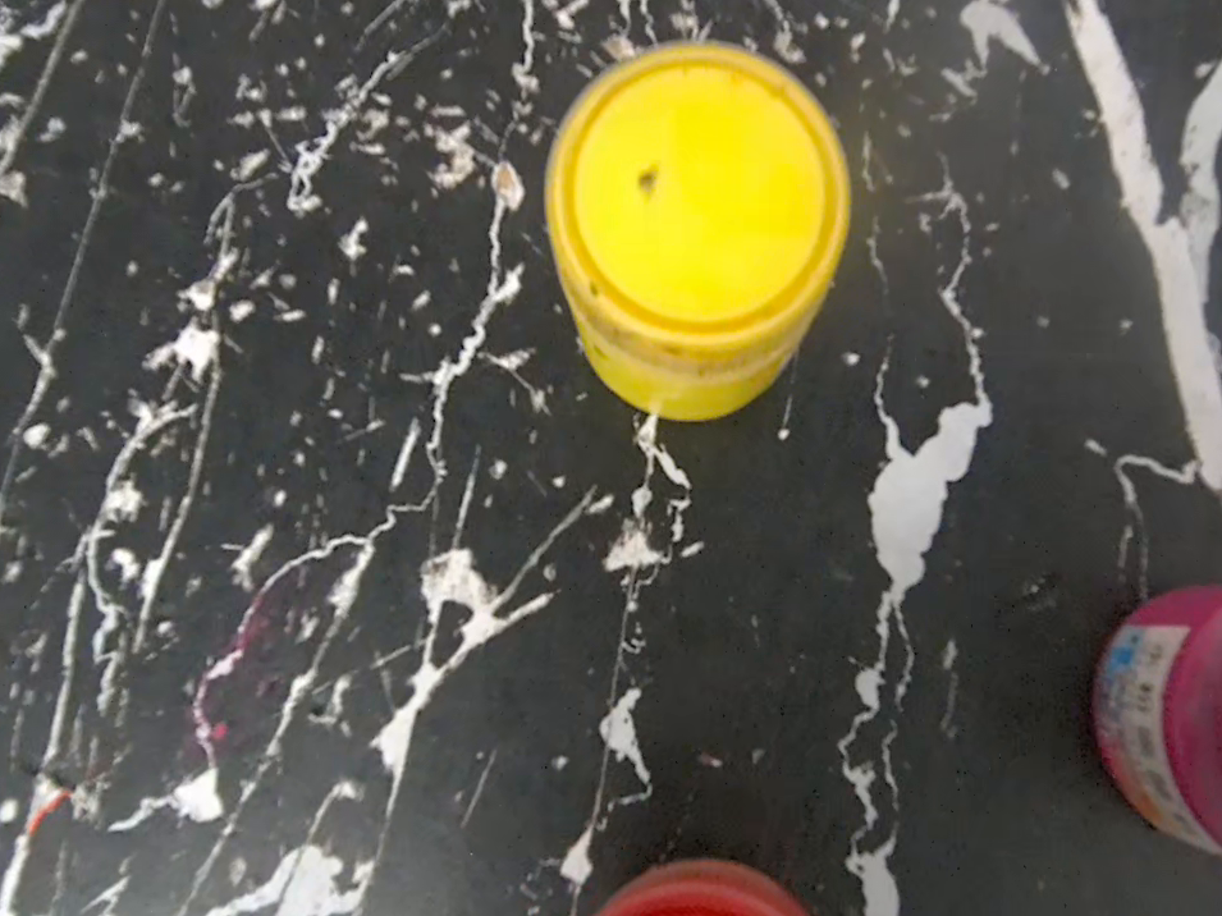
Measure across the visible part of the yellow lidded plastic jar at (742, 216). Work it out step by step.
True size ≈ 3.3 cm
Edges: (557, 271), (850, 184)
Size in the image = √((850 − 557)² + (271 − 184)²) = 306 px
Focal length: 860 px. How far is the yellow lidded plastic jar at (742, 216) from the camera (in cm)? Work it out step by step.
Depth = focal length × true size / size in the image = 860 × 3.3 / 306 = 9.3 cm
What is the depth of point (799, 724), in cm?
12.0
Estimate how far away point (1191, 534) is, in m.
0.126
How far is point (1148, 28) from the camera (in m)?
0.135
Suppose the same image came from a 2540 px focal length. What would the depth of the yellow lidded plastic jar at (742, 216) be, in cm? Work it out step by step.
Depth = focal length × true size / size in the image = 2540 × 3.3 / 306 = 27.4 cm
